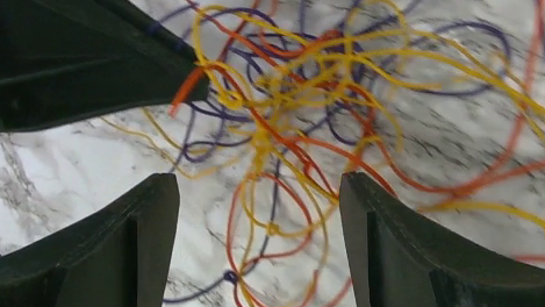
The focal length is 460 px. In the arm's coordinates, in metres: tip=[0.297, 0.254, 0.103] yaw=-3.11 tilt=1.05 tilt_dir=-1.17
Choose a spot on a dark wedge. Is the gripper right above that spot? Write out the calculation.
Dark wedge: at (88, 62)
Where the gripper would land: (359, 172)
Gap right in the picture ≈ -0.065 m
Gap up in the picture ≈ 0.044 m
Picture right, in the arm's axes = (cos(yaw), sin(yaw)) = (cos(-3.11), sin(-3.11)) = (-1.000, -0.032)
Picture up, in the arm's axes = (-sin(yaw), cos(yaw)) = (0.032, -1.000)
Move = gap right × picture right + gap up × picture up = -0.065 × (-1.000, -0.032) + 0.044 × (0.032, -1.000) = (0.066, -0.042) m
Target = tip + move = (0.297, 0.254) + (0.066, -0.042) = (0.363, 0.212) m
Length of the move = √(0.066² + (-0.042)²) = 0.078 m
Lined up (within 0.02 m)? 0.078 ≥ 0.02, so no
